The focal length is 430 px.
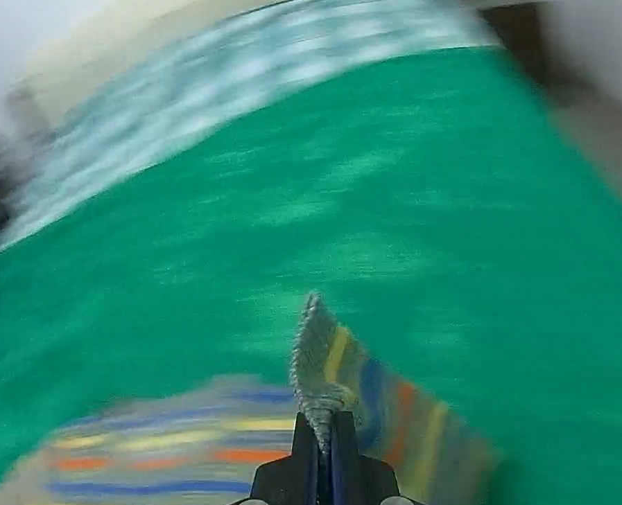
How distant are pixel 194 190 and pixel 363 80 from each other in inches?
15.78

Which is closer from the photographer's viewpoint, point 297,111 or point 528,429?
point 528,429

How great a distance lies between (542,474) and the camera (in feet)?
0.723

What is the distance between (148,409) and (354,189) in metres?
0.353

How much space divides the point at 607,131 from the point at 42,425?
1633mm

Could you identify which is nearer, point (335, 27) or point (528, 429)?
point (528, 429)

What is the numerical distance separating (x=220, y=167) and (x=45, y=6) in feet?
4.622

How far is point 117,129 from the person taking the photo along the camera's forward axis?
1.289 m

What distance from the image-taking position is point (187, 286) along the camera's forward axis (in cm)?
52.3

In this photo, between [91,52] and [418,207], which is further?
[91,52]

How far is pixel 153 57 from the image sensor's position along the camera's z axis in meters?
1.358

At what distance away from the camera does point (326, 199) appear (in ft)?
1.762

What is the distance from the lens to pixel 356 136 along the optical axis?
639 millimetres

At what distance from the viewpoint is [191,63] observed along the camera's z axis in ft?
4.077

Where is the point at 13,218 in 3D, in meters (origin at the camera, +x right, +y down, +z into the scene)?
(-1.237, -0.184, 1.462)

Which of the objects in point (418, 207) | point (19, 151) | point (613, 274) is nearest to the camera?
point (613, 274)

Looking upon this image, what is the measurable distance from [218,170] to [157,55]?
90.7 cm

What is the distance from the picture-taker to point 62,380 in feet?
1.630

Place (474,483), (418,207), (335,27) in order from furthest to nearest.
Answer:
(335,27) > (418,207) > (474,483)

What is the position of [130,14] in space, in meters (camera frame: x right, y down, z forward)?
(-0.662, -0.910, 1.309)

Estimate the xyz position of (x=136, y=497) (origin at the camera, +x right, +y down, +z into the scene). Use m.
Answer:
(-0.163, 0.219, 0.319)

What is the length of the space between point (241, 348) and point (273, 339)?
35 millimetres

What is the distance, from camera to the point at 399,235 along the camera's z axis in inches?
17.22
